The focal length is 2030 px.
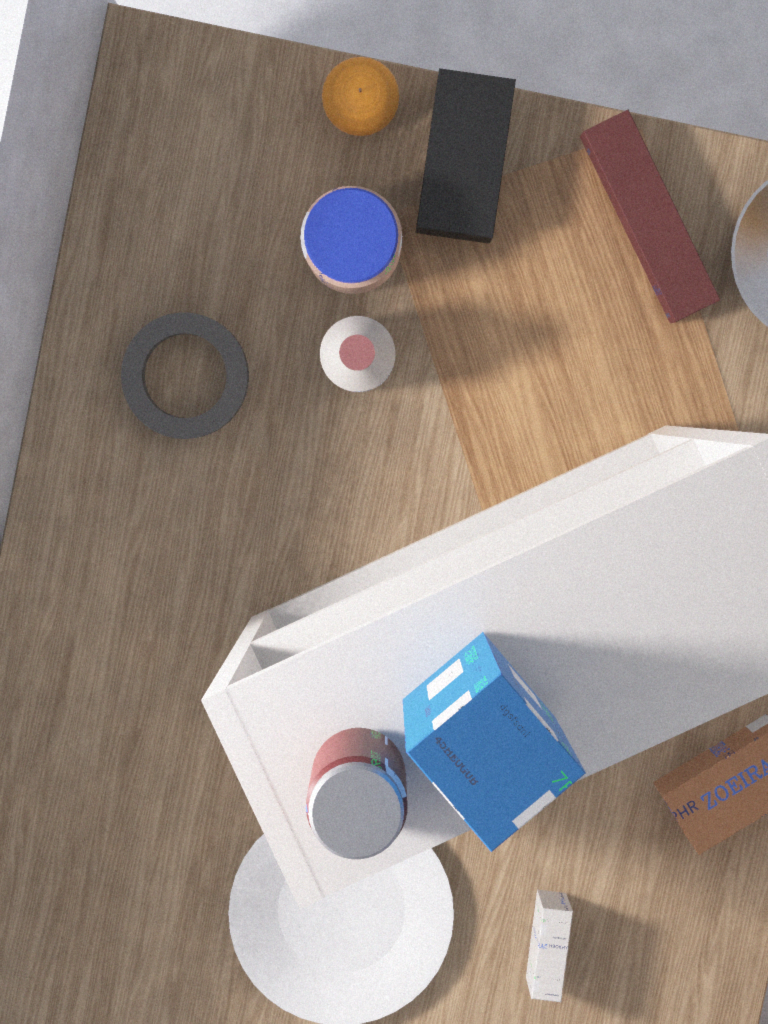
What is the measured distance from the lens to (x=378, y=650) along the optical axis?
1336 millimetres

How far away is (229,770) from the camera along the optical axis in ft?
6.116

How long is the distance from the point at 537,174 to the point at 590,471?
0.894 ft

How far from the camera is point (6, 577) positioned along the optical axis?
6.084 ft

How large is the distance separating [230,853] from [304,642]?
0.361 m

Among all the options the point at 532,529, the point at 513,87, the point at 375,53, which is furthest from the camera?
the point at 375,53

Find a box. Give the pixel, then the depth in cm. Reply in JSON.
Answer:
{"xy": [649, 216], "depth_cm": 179.9}

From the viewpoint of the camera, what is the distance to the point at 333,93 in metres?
1.776

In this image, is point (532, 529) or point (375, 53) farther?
point (375, 53)

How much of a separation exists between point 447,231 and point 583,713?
58.2 cm

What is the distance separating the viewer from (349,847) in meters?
1.209

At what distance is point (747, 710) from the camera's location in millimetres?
1862

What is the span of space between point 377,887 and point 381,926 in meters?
0.036

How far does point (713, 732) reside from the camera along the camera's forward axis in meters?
1.863

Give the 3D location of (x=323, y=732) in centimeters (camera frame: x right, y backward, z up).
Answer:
(-4.0, -133.9, -14.5)

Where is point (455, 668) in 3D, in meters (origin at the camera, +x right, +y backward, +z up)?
(0.045, -1.279, -0.099)

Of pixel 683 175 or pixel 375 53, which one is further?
pixel 375 53

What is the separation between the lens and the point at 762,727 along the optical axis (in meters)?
1.823
